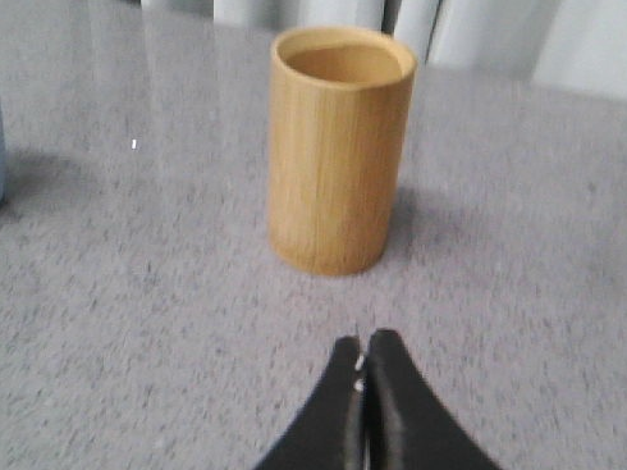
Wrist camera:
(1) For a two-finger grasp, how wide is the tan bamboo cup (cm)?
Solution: 7.4 centimeters
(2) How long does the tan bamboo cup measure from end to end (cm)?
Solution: 14.9 centimeters
